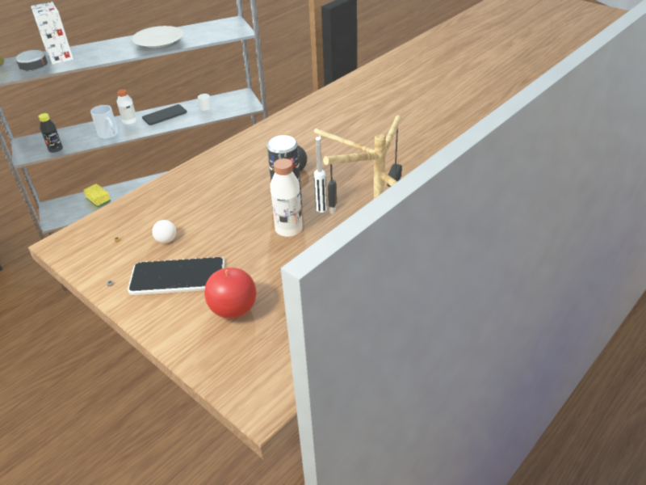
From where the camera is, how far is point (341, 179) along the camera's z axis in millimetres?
1207

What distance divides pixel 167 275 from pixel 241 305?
173mm

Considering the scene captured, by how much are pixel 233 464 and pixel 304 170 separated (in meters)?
0.969

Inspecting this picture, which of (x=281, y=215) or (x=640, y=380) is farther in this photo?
(x=640, y=380)

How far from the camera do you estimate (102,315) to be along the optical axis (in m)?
0.972

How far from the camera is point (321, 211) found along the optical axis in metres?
1.001

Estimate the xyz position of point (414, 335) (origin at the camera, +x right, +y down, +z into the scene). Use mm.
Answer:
(104, 105, 703)

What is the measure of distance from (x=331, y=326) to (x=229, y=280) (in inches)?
15.10

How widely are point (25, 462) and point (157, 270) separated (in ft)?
3.770

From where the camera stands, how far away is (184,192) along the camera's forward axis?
3.910 ft

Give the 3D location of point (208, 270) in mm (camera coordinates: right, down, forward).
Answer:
(-186, 45, 1009)

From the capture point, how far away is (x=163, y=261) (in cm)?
103.0

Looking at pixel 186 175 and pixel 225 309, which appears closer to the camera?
pixel 225 309

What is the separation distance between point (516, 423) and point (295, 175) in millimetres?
799

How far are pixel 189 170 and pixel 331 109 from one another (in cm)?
37.2

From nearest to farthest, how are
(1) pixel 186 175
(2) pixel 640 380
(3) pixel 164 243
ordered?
(3) pixel 164 243
(1) pixel 186 175
(2) pixel 640 380

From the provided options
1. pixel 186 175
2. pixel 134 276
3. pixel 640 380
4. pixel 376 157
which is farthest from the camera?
pixel 640 380

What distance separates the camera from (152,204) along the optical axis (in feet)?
3.825

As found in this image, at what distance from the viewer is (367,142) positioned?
130.5 centimetres

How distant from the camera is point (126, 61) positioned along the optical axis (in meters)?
1.924

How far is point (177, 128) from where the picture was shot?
2.129 metres

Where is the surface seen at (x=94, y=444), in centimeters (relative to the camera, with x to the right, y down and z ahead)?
(-67.6, 59.7, 183.7)

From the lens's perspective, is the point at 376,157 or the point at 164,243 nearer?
the point at 376,157
